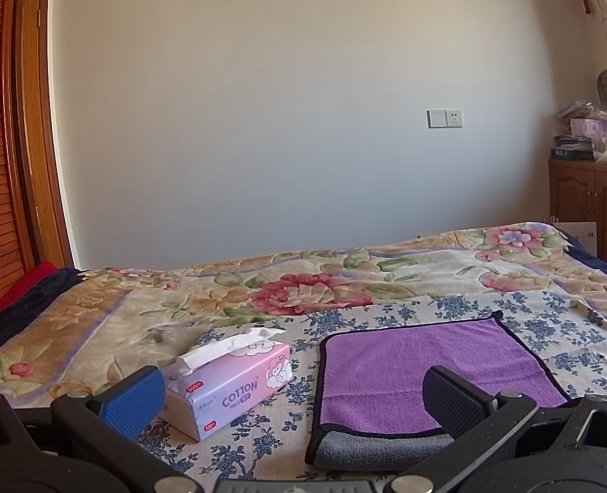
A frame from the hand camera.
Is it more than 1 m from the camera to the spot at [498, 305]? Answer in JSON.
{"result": false}
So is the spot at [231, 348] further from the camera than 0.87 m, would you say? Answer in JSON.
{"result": false}
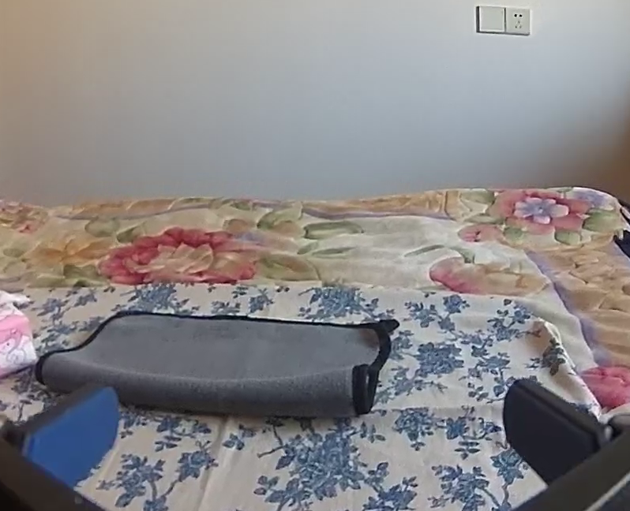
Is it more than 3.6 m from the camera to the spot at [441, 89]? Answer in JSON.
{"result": false}
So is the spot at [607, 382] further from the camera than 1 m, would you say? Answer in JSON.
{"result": false}
